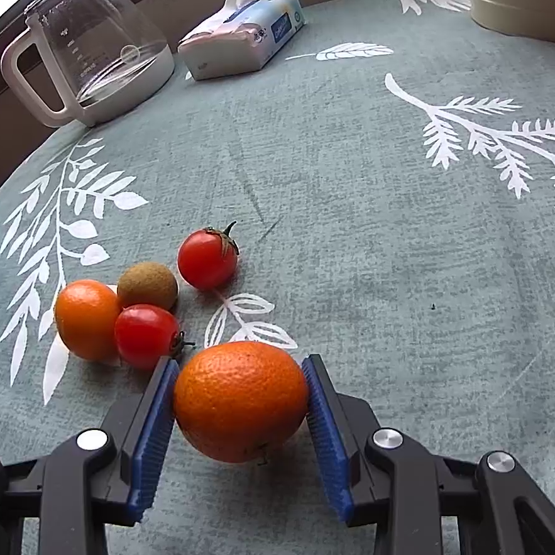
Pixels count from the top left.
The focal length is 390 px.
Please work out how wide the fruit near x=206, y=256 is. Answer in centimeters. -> 2.9 cm
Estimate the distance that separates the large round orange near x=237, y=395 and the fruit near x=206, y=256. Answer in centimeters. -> 8.7 cm
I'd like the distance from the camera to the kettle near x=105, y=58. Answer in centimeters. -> 41.2 cm
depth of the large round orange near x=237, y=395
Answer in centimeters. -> 9.7 cm
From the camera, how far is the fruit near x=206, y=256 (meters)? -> 0.173 m
